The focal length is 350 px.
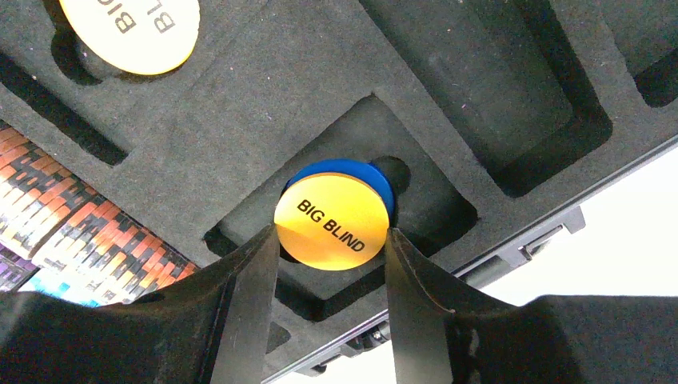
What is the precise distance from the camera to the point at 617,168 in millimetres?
122

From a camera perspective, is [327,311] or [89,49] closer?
[89,49]

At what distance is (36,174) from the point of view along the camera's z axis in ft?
0.391

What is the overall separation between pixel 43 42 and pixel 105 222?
0.213 feet

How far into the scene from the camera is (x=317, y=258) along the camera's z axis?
149 millimetres

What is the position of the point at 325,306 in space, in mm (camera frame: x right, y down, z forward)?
(-10, 56, 169)

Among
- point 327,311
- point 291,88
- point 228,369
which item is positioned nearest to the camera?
point 228,369

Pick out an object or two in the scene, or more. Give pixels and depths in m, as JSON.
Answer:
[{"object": "orange-yellow BIG BLIND disc", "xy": [332, 222], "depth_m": 0.140}, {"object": "blue disc", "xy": [352, 168], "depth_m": 0.134}]

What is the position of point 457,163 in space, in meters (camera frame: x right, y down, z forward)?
(0.040, -0.009, 0.122)

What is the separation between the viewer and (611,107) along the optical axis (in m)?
0.112

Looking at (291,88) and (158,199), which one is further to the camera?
(158,199)

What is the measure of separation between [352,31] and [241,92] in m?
0.040

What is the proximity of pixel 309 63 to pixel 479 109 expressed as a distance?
0.069 metres

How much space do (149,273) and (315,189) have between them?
72 mm

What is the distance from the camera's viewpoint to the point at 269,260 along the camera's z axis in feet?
0.405

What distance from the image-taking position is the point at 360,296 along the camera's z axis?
6.15 inches

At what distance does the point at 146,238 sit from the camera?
0.136 m

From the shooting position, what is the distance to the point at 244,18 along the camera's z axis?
0.109 meters
